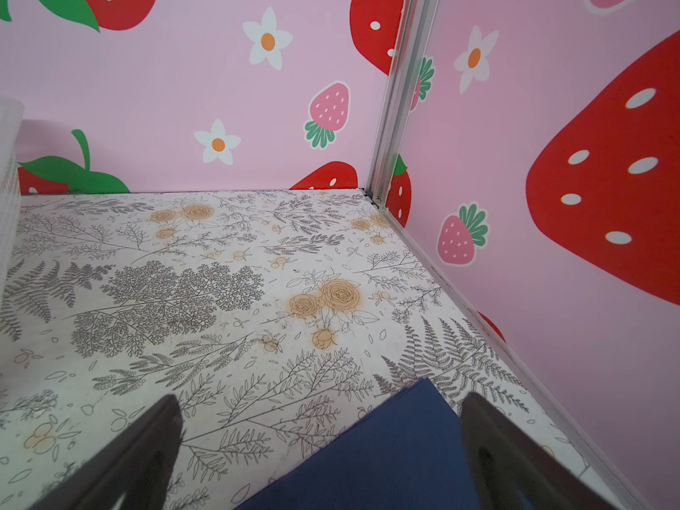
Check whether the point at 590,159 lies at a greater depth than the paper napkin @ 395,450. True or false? true
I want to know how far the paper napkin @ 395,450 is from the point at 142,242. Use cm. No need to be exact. 31
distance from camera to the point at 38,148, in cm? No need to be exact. 34
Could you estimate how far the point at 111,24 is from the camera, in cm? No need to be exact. 31
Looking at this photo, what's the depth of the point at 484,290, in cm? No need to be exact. 35
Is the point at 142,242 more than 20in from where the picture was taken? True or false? false
